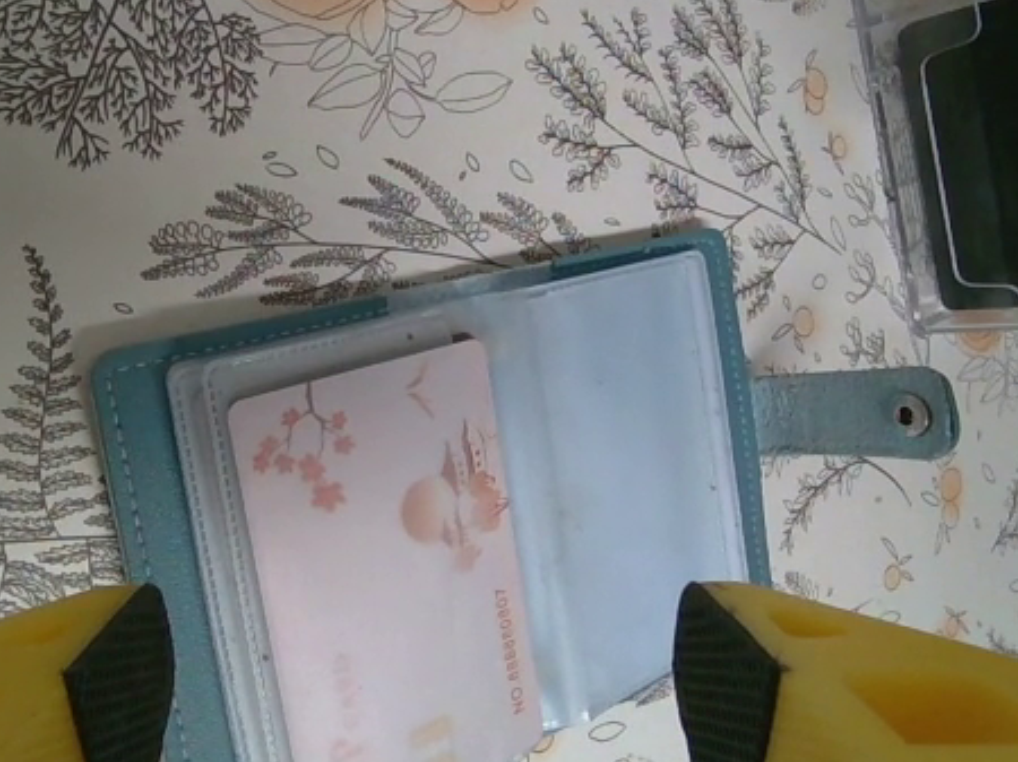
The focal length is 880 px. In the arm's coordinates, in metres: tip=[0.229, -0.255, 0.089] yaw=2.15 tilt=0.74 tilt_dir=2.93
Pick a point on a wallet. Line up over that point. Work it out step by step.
Wallet: pixel (132, 482)
Where the gripper would land: (215, 525)
Gap right in the image ≈ -0.012 m
Gap up in the image ≈ 0.008 m
Image right, in the arm's axes = (cos(yaw), sin(yaw)) = (cos(2.15), sin(2.15)) = (-0.547, 0.837)
Image up, in the arm's axes = (-sin(yaw), cos(yaw)) = (-0.837, -0.547)
Move = gap right × image right + gap up × image up = -0.012 × (-0.547, 0.837) + 0.008 × (-0.837, -0.547) = (0.000, -0.014) m
Goal = tip + move = (0.229, -0.255) + (0.000, -0.014) = (0.229, -0.269) m
Distance to move = √(0.000² + (-0.014)²) = 0.014 m
Already lined up (within 0.02 m)? 0.014 < 0.02, so yes
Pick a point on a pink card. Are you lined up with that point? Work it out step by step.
Pink card: pixel (387, 550)
Where the gripper would land: (215, 525)
Gap right in the image ≈ 0.033 m
Gap up in the image ≈ -0.008 m
Image right, in the arm's axes = (cos(yaw), sin(yaw)) = (cos(2.15), sin(2.15)) = (-0.547, 0.837)
Image up, in the arm's axes = (-sin(yaw), cos(yaw)) = (-0.837, -0.547)
Move = gap right × image right + gap up × image up = 0.033 × (-0.547, 0.837) + (-0.008) × (-0.837, -0.547) = (-0.011, 0.032) m
Goal = tip + move = (0.229, -0.255) + (-0.011, 0.032) = (0.218, -0.223) m
Distance to move = √((-0.011)² + 0.032²) = 0.034 m
Lined up (within 0.02 m)? 0.034 ≥ 0.02, so no
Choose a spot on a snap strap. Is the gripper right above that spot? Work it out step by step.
Snap strap: pixel (851, 414)
Where the gripper would land: (215, 525)
Gap right in the image ≈ 0.153 m
Gap up in the image ≈ 0.010 m
Image right, in the arm's axes = (cos(yaw), sin(yaw)) = (cos(2.15), sin(2.15)) = (-0.547, 0.837)
Image up, in the arm's axes = (-sin(yaw), cos(yaw)) = (-0.837, -0.547)
Move = gap right × image right + gap up × image up = 0.153 × (-0.547, 0.837) + 0.010 × (-0.837, -0.547) = (-0.092, 0.123) m
Goal = tip + move = (0.229, -0.255) + (-0.092, 0.123) = (0.137, -0.132) m
Distance to move = √((-0.092)² + 0.123²) = 0.154 m
Lined up (within 0.02 m)? 0.154 ≥ 0.02, so no
